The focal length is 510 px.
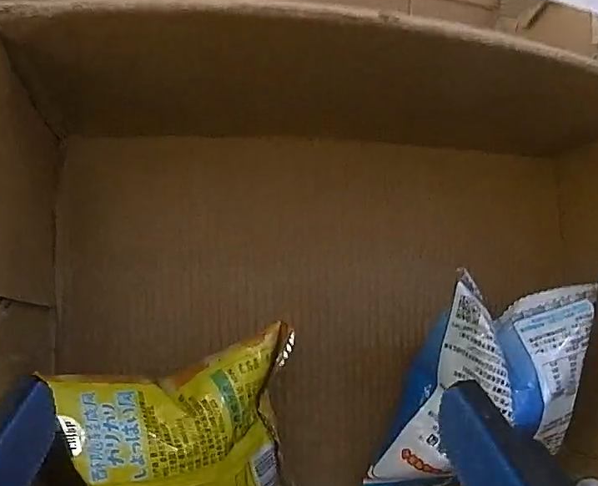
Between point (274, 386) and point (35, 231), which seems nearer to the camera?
point (35, 231)

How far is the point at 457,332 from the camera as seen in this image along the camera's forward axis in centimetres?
20.3

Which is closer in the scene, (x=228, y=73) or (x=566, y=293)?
(x=228, y=73)

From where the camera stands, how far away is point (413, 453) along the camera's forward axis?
0.208m

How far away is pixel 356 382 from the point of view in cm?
22.9

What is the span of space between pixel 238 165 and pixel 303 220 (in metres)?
0.039

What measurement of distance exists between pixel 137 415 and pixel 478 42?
0.169 meters

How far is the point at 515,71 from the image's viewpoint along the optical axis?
175 millimetres

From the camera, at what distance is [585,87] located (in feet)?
0.603

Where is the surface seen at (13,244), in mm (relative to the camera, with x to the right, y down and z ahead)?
(-95, 0, 154)

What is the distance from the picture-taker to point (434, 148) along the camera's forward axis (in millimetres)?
260

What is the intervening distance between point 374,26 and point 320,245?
113 millimetres

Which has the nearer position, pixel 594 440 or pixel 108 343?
pixel 108 343

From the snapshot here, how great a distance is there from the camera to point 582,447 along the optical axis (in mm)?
242

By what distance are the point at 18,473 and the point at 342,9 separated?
14.9cm

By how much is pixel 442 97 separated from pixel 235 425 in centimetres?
15.1

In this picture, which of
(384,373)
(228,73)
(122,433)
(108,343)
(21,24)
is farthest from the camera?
(384,373)

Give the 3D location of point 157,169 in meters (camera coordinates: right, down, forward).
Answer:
(-0.064, -0.034, 0.226)

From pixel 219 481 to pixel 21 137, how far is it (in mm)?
141

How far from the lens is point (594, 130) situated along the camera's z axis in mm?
230

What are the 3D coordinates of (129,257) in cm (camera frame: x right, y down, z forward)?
(-7.4, 0.6, 21.7)

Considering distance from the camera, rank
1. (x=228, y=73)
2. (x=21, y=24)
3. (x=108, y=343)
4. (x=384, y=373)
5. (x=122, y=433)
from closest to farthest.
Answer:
(x=21, y=24)
(x=122, y=433)
(x=228, y=73)
(x=108, y=343)
(x=384, y=373)

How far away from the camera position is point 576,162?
0.852ft
